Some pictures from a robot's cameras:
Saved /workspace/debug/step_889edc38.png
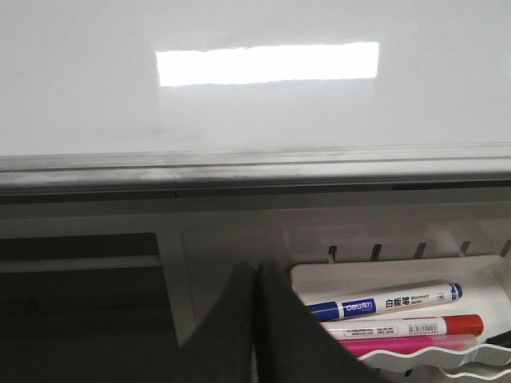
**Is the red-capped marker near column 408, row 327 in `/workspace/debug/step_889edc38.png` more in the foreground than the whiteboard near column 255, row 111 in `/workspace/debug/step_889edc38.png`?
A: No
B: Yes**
A

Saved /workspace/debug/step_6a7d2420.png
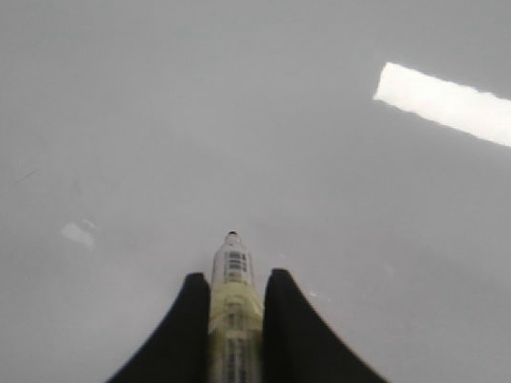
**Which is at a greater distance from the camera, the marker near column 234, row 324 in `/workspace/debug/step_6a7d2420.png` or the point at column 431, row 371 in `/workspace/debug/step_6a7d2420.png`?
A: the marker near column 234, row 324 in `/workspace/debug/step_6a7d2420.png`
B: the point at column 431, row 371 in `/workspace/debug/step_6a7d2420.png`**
B

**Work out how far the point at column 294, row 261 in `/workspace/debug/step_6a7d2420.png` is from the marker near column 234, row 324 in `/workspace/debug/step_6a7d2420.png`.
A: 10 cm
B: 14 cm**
B

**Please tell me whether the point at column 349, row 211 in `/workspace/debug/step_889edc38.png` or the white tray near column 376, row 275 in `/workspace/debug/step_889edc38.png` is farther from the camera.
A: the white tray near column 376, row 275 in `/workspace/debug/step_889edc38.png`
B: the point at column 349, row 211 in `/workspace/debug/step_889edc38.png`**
A

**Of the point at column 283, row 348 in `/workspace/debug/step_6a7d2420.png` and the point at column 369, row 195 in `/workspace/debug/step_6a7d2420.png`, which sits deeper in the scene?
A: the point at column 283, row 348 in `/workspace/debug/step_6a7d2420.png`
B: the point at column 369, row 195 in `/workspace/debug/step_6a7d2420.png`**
B

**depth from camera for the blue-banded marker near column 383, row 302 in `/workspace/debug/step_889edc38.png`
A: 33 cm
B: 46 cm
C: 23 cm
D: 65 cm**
A

